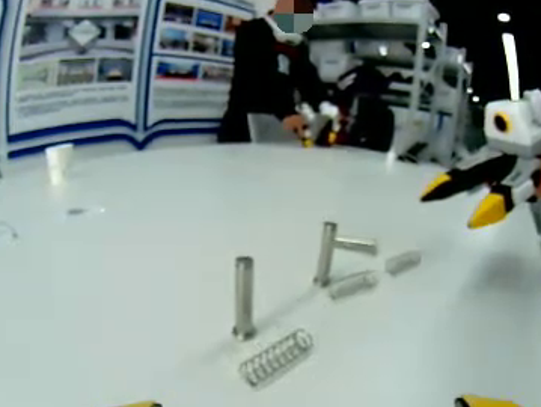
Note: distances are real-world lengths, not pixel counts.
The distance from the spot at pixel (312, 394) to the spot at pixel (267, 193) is 17.4 inches.
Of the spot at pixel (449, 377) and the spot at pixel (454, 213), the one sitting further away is the spot at pixel (454, 213).
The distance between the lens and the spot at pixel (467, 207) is 26.0 inches.
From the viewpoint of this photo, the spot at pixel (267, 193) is 22.9 inches away.
